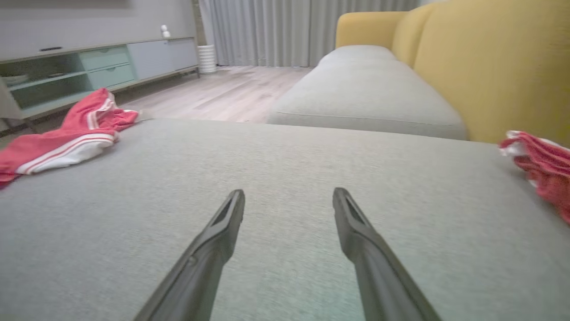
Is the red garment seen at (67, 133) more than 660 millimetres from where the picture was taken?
no
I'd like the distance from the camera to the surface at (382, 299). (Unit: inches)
2.4 inches
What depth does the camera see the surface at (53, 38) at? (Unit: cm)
172.8 centimetres
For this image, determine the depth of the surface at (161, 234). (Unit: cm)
21.1 centimetres
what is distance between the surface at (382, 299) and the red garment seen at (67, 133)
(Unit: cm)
48.7 centimetres
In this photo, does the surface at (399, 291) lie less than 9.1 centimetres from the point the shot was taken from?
yes
